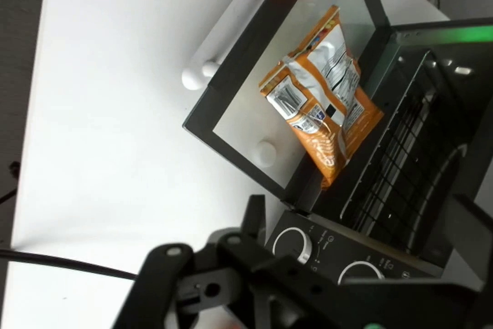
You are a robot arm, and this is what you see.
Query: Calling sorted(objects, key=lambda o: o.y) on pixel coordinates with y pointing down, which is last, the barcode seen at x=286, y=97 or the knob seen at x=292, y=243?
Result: The knob.
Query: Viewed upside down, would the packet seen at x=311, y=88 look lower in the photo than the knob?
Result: Yes.
